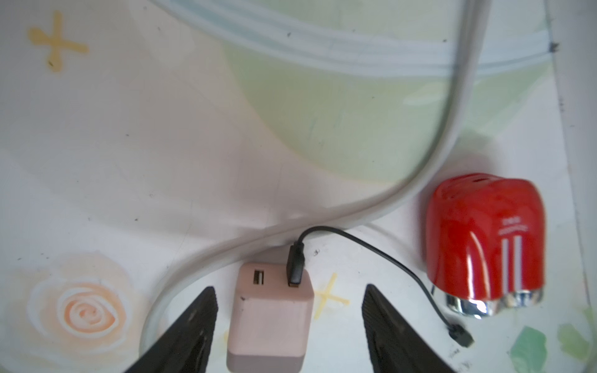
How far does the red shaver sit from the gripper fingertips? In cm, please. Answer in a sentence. Distance from the claw tips to the red shaver is estimated at 10.3 centimeters.
